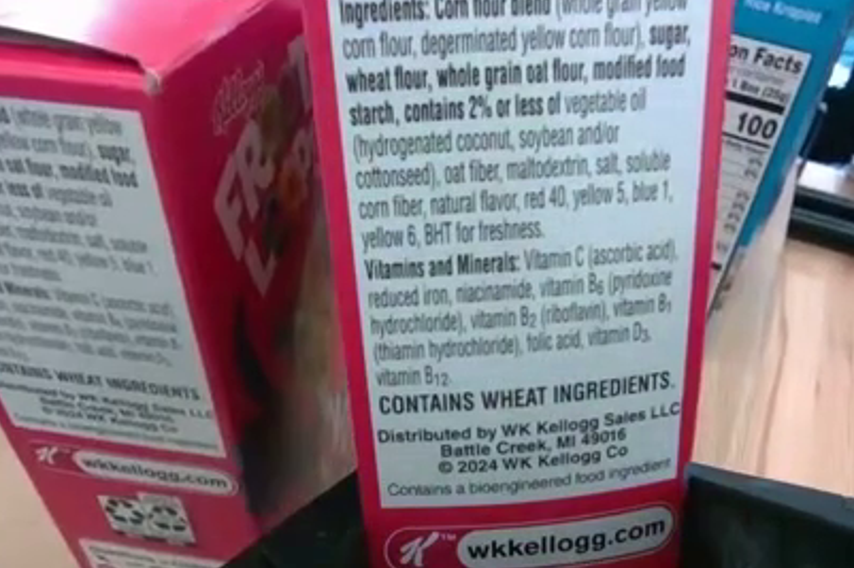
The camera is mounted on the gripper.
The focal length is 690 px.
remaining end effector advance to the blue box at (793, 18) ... 97 millimetres.
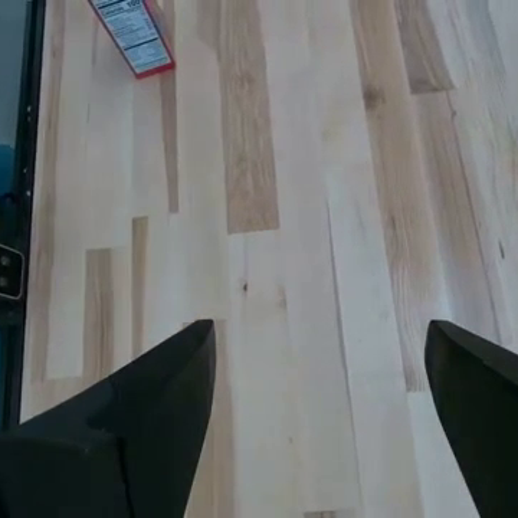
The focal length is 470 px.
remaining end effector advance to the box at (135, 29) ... 356 millimetres.
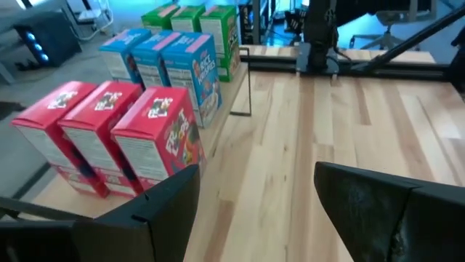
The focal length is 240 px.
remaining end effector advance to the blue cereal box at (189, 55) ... 207 millimetres.
